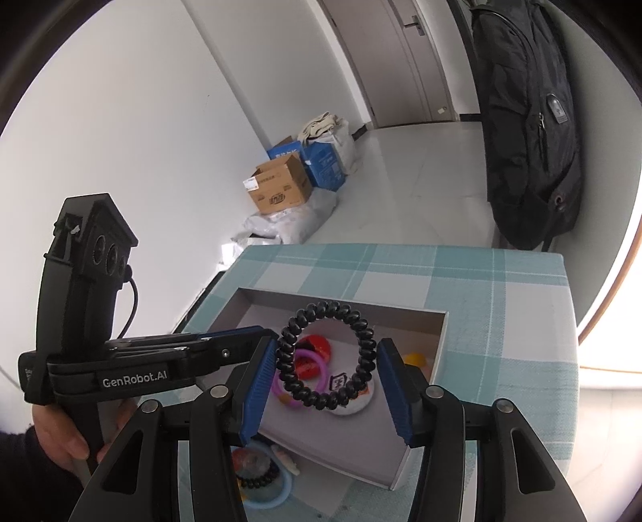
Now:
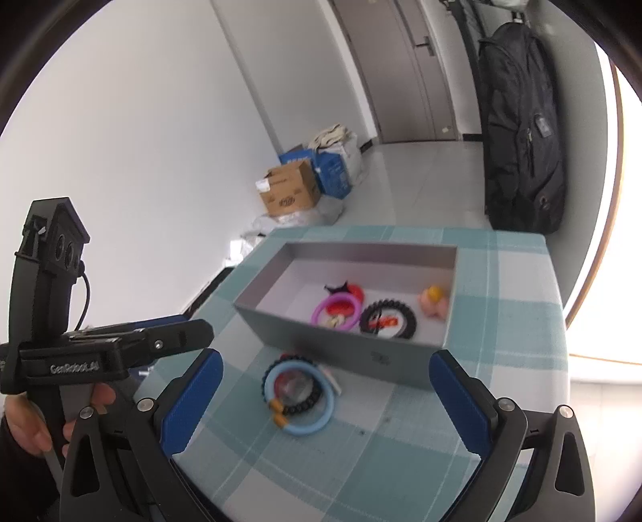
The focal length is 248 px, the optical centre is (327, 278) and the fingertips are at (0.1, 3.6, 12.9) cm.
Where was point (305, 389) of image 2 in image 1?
[263, 464]
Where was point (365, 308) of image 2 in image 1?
[332, 371]
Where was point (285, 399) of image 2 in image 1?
[244, 471]
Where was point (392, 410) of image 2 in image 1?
[351, 500]
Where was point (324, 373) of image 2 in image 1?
[279, 455]
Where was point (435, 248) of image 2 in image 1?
[419, 312]
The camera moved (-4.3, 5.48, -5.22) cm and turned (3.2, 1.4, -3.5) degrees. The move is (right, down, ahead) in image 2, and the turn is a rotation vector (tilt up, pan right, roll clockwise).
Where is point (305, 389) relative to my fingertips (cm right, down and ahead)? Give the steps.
Same point in image 1: (263, 464)
Lens distortion: too large to triangulate
Estimated depth ~ 19.4 cm
Right of the camera ~ -1.8 cm
Down from the camera ~ 9.3 cm
Offset = (right, down, depth) - fingertips = (-1.8, 9.3, 19.4) - (0.1, 3.6, 12.9) = (-1.9, 5.7, 6.5) cm
Between the fingers? no
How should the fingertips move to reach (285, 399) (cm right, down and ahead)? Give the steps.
Same point in image 1: (244, 471)
Lens distortion: too large to triangulate
Estimated depth ~ 18.5 cm
Right of the camera ~ -3.5 cm
Down from the camera ~ 9.9 cm
Offset = (right, down, depth) - fingertips = (-3.5, 9.9, 18.5) - (0.1, 3.6, 12.9) = (-3.6, 6.3, 5.6) cm
Between the fingers? no
